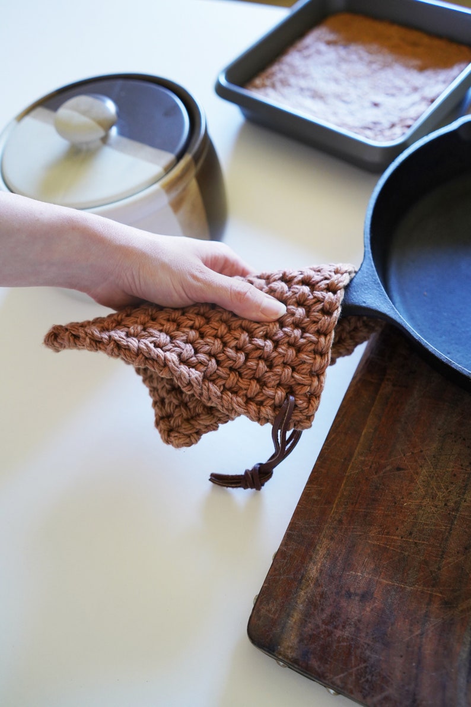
1. Guess how far the lid knob is from the lens.
Roughly 612 mm.
2. Can you estimate how far the leather hanging loop at (274, 460) is from the crocheted pot holder at (234, 358)?
Roughly 75 mm.
3. From the lid knob at (85, 118), how far is pixel (13, 418)?
Roughly 251 mm.
4. Would you say pixel (48, 170) or the leather hanging loop is farther from the camera?
Pixel (48, 170).
5. the camera and the crocheted pot holder more than 1100 mm apart? True or false?
False.
6. Find the depth of pixel (24, 495).
Roughly 592 mm.
